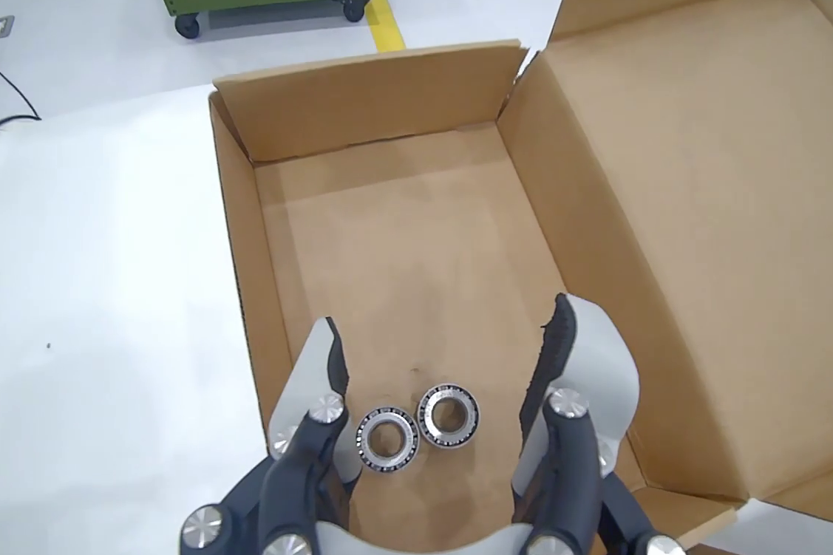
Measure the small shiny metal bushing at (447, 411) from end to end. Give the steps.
Actual span ≈ 3.7 cm
Edge pixels: (447, 383), (447, 447)
Span in the image = 447 - 383 = 64 px
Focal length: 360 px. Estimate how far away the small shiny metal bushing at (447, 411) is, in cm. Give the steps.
Depth = focal length · actual span / span in the image = 360 · 3.7 / 64 = 20.8 cm
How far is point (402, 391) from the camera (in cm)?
22.5
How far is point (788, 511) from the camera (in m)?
0.15
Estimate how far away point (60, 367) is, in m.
0.21
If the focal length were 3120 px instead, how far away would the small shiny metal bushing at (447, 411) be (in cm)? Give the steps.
Depth = focal length · actual span / span in the image = 3120 · 3.7 / 64 = 180.4 cm
